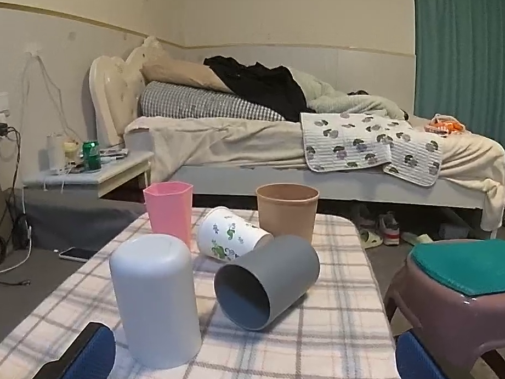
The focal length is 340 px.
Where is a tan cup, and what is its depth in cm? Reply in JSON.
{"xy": [287, 209], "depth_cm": 43.4}
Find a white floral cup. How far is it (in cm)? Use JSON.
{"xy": [231, 238], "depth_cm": 41.7}
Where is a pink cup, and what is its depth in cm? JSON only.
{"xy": [169, 207], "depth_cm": 43.9}
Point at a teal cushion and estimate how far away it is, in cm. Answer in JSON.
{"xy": [476, 293], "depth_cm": 44.0}
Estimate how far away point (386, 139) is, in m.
1.430
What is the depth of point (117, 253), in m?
0.253
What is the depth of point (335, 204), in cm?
178.2
